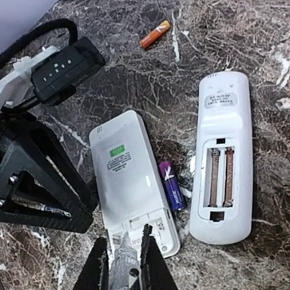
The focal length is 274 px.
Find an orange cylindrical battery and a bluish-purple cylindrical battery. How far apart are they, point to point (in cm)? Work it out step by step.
Orange cylindrical battery: at (154, 34), depth: about 31.1 cm
Bluish-purple cylindrical battery: at (173, 185), depth: about 20.7 cm
Difference in the image plane: about 14.7 cm
Depth difference = 31.1 - 20.7 = 10.4 cm
Distance = sqrt(difference in the image plane^2 + depth difference^2) = sqrt(14.7^2 + 10.4^2) = 18.0 cm
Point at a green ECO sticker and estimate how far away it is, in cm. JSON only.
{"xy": [116, 151], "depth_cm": 24.2}
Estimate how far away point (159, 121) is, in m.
0.26
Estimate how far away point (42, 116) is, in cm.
35.5
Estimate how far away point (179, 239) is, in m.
0.19
